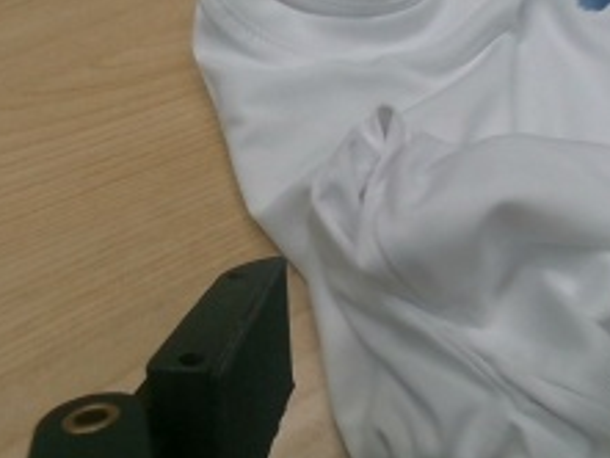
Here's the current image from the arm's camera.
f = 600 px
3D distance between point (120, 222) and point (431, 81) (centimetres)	10
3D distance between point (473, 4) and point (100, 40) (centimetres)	13
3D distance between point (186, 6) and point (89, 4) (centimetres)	3
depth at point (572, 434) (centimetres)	11
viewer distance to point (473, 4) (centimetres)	21
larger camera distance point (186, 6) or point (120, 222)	point (186, 6)
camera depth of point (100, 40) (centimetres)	22
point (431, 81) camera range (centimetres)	19
